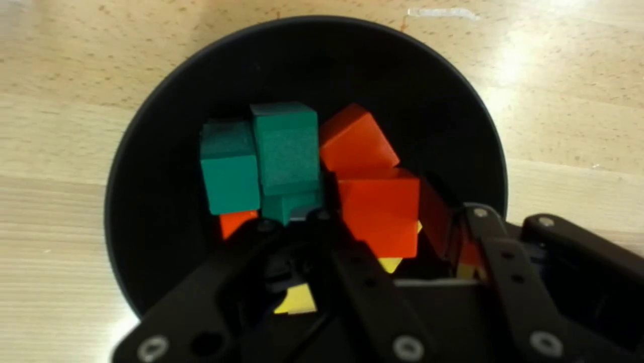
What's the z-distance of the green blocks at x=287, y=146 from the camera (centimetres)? Around 15.5 centimetres.
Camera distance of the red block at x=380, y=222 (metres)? Around 0.167 metres.
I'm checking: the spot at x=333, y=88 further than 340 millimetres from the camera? Nope.
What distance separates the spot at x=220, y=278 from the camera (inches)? Around 3.7 inches.
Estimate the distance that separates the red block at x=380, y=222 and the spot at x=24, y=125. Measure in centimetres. Around 19.1 centimetres.
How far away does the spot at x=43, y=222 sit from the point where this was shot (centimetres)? Around 20.9 centimetres.
